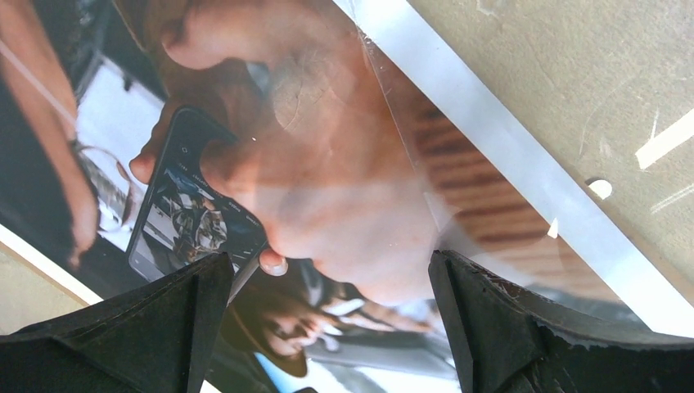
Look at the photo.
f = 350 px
the phone horizontal offset from tool tip - 77 millimeters to the left.
TCP to the phone along tool axis - 36 millimeters.
